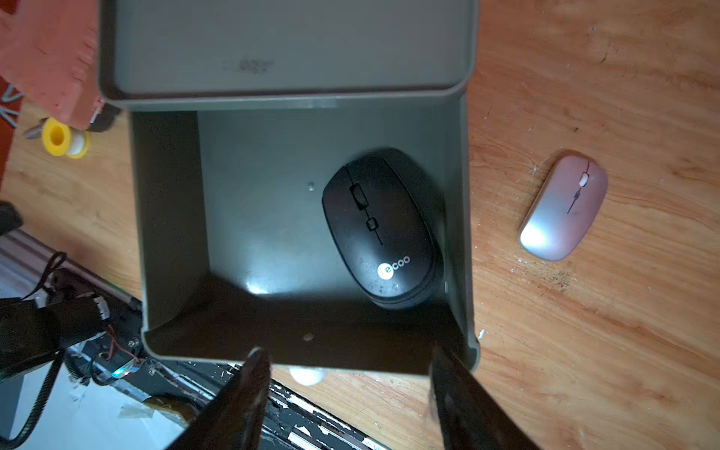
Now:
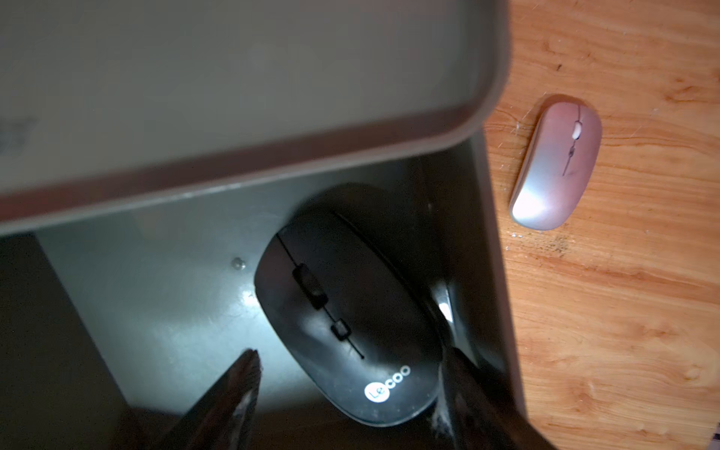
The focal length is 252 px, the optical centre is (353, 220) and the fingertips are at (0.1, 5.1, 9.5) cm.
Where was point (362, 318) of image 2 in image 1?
[387, 222]
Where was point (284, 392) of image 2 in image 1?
[327, 289]
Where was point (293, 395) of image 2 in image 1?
[334, 292]
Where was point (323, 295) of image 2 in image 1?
[366, 203]
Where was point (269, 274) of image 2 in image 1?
[334, 188]
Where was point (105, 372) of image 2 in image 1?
[203, 243]
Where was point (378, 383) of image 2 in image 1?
[387, 264]
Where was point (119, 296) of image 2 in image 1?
[229, 194]
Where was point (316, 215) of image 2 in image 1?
[372, 159]
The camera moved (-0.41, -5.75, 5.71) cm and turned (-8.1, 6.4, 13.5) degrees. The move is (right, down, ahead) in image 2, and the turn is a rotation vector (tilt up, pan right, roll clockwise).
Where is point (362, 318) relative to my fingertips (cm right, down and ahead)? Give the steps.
Match in image 1: (387, 222)
Lens distortion: small
Corrected for the turn = (387, 222) rotated by (8.1, -6.4, -13.5) degrees = (354, 182)
Shift in y = 182 - 318 = -136 px
Pixels from centre = 182 - 220 = -38 px
Depth = (focal length * move down - pixels from centre * move ahead) / shift = (252 * (-5.75) - (-38) * 5.71) / (-136) = (-1449 - (-216.98)) / (-136) = -1232.02 / (-136) = 9.1 cm
Right of the camera ≈ 0.3 cm
Down from the camera ≈ 3.3 cm
Offset = (right, down, depth) - fingertips = (0.3, 3.3, 9.1) - (0.1, 5.1, 9.5) = (0.2, -1.8, -0.4) cm
Between the fingers? no
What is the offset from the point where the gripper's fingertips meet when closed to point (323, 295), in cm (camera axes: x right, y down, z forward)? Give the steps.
Match in image 1: (366, 203)
Lens distortion: small
Corrected for the turn = (366, 203) rotated by (8.1, -6.4, -13.5) degrees = (329, 168)
Shift in y = 168 - 295 = -127 px
Pixels from centre = 168 - 220 = -52 px
Depth = (focal length * move down - pixels from centre * move ahead) / shift = (252 * (-5.75) - (-52) * 5.71) / (-127) = (-1449 - (-296.92)) / (-127) = -1152.08 / (-127) = 9.1 cm
Right of the camera ≈ -1.1 cm
Down from the camera ≈ 2.5 cm
Offset = (right, down, depth) - fingertips = (-1.1, 2.5, 9.1) - (0.1, 5.1, 9.5) = (-1.2, -2.6, -0.4) cm
Between the fingers? no
